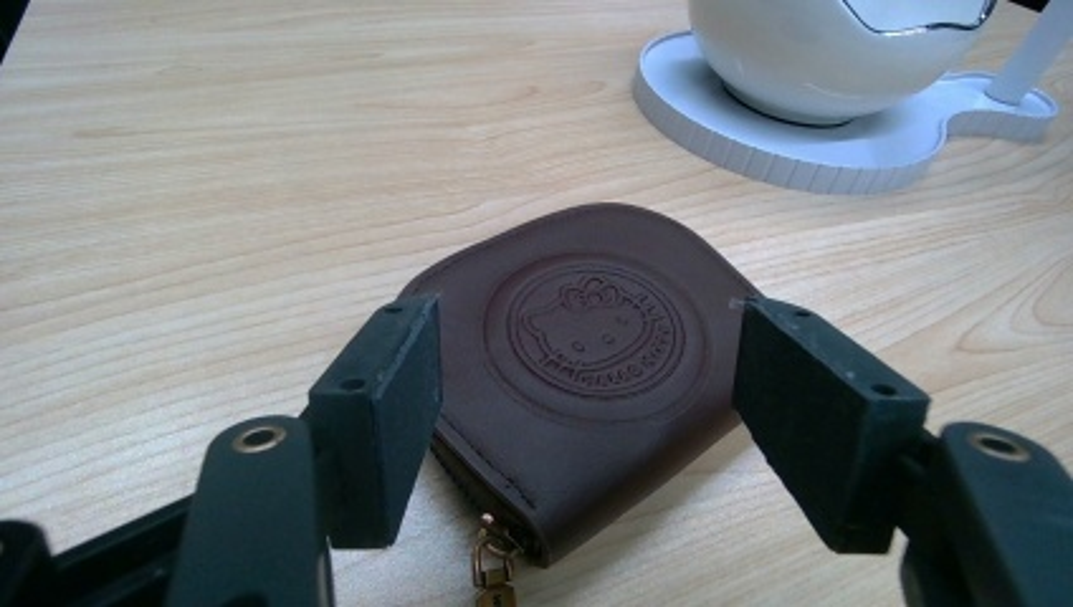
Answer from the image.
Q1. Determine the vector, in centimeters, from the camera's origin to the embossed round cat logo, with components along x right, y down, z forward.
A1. (1.6, 0.5, 15.2)

